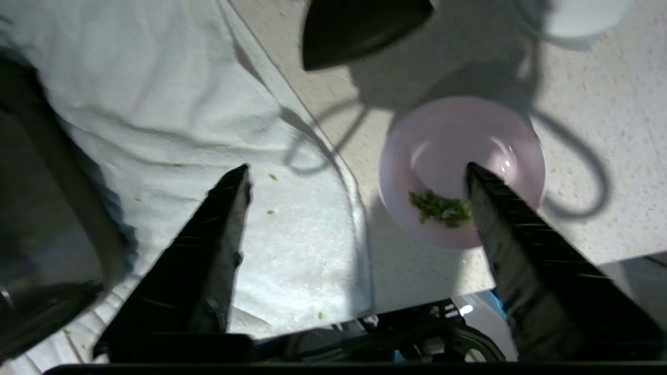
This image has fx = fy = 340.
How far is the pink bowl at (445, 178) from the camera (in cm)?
25.4
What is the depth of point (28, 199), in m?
0.335
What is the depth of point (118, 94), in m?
0.360
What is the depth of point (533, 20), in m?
0.241
